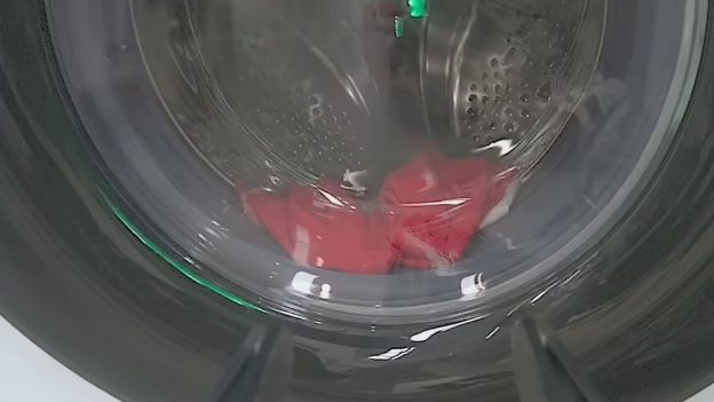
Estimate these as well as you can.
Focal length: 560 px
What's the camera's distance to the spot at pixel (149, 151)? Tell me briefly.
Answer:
Roughly 34.1 cm.
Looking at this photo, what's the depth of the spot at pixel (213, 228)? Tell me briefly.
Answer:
Its depth is about 35.7 cm.
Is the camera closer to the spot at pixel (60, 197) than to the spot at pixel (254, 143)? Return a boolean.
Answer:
true
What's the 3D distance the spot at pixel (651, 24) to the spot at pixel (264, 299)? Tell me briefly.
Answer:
approx 26.5 cm
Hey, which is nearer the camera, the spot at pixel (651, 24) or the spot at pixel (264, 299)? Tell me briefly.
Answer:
The spot at pixel (651, 24) sits closer.
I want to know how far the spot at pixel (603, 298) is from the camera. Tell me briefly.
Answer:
It's 29.8 cm away.
